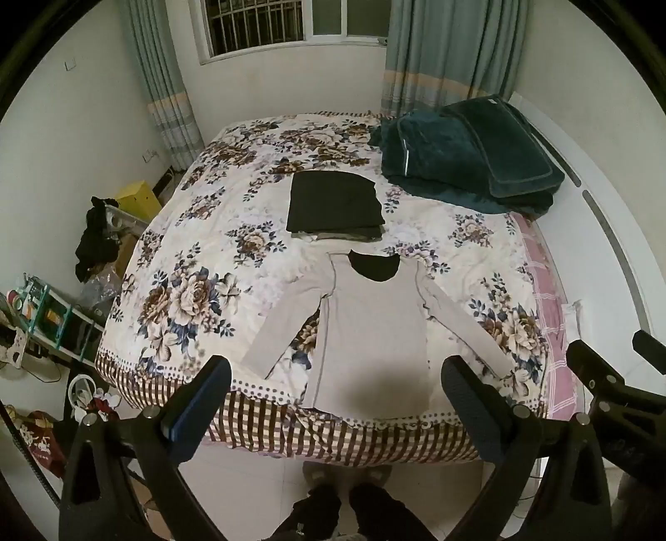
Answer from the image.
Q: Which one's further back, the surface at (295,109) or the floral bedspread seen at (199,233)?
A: the surface at (295,109)
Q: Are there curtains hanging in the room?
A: Yes, curtains are hanging in the room.
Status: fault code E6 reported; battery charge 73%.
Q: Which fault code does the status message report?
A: The status message reports fault code E6.
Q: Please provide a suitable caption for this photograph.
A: A robot's grippers face a bedroom scene in which clothing has been arranged on patterned bedding.
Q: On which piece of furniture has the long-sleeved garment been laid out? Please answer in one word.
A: Bed
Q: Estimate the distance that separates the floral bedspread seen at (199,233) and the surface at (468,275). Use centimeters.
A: 101.4 centimetres
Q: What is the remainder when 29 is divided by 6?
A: The remainder is 5.
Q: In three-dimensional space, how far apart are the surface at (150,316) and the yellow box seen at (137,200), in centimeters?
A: 119.0 centimetres
